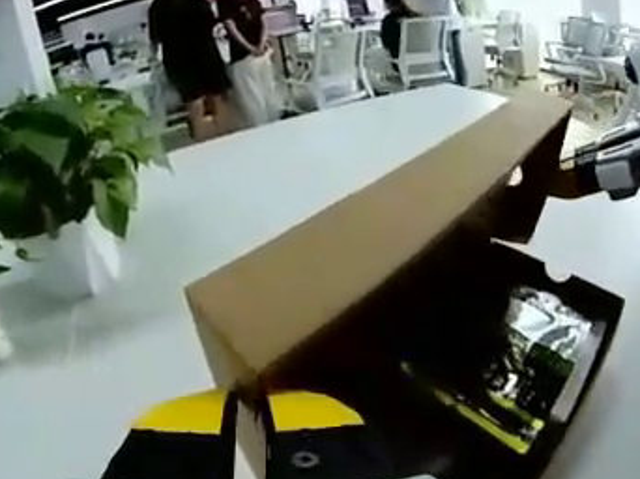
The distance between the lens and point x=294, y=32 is 3.28 metres.
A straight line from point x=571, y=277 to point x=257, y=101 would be 2.81 metres long.
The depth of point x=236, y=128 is 2.87 metres.
